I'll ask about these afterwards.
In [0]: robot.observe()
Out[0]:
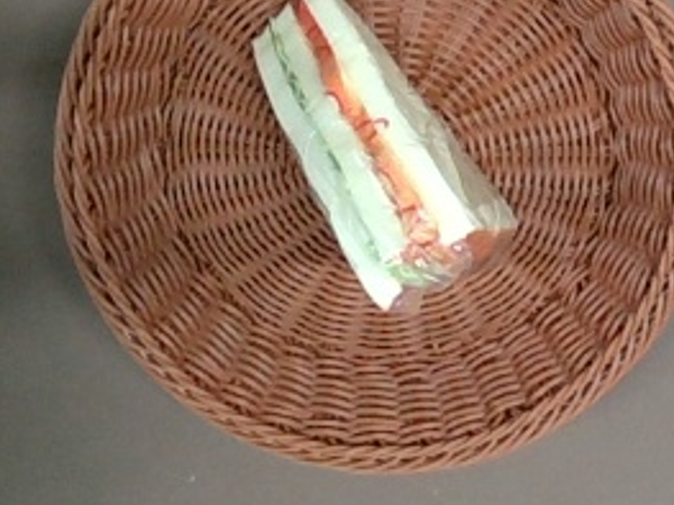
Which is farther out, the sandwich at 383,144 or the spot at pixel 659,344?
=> I think the spot at pixel 659,344.
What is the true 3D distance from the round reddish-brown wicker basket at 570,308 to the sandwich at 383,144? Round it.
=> I'd say 15 cm.
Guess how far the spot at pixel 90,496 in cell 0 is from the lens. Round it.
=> Roughly 58 cm from the viewpoint.
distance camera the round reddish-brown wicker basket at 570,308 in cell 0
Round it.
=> 49 cm or so.
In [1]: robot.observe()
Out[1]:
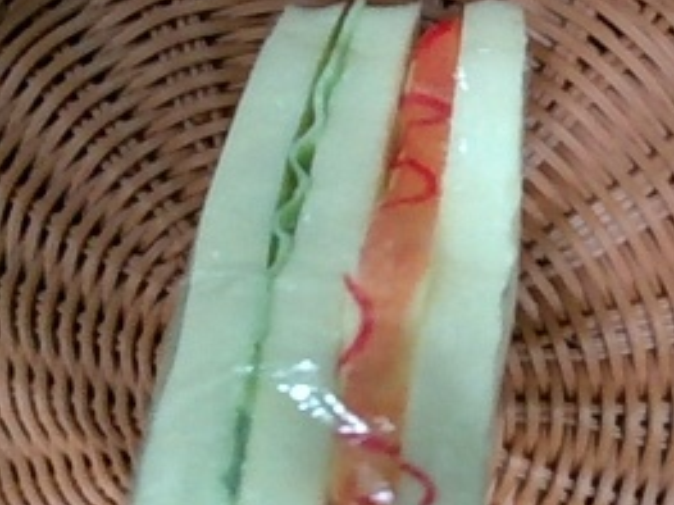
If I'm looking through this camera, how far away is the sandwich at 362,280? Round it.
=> Close to 15 cm.
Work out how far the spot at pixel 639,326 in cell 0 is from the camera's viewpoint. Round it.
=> About 45 cm.
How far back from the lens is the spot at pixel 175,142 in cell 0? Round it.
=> 49 cm.
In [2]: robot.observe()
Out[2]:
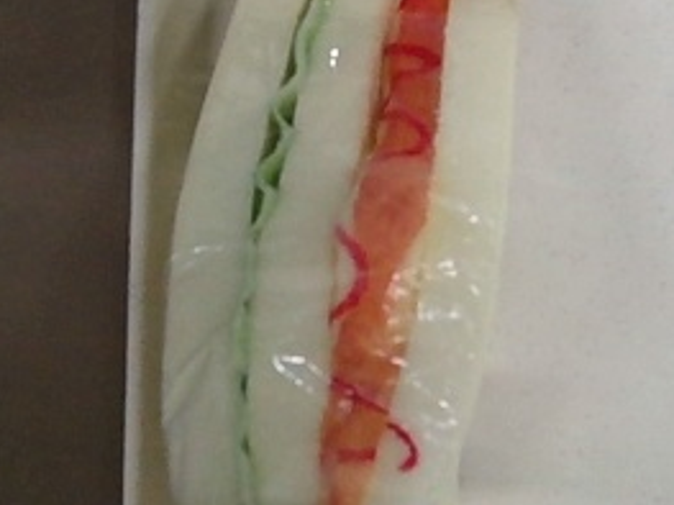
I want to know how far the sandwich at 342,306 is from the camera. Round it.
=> I'd say 13 cm.
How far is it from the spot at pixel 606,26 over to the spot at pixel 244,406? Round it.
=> Looks like 11 cm.
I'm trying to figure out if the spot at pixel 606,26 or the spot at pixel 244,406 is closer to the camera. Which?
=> The spot at pixel 244,406 is nearer.
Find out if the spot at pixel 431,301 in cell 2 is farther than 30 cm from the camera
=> no
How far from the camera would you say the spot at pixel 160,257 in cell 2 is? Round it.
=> Approximately 21 cm.
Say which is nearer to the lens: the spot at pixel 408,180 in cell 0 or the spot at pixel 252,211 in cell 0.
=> That would be the spot at pixel 408,180 in cell 0.
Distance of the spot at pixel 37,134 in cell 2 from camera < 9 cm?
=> no
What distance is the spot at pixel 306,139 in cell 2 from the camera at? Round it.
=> Its depth is about 15 cm.
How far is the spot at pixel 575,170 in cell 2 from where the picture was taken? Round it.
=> 20 cm from the camera.
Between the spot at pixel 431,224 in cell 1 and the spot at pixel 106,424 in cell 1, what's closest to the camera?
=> Closer: the spot at pixel 431,224 in cell 1
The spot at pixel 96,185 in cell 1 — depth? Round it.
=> That's 22 cm.
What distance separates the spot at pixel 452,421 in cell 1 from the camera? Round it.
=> Looks like 14 cm.
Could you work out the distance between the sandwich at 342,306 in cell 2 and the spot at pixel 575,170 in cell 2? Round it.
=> They're about 9 cm apart.
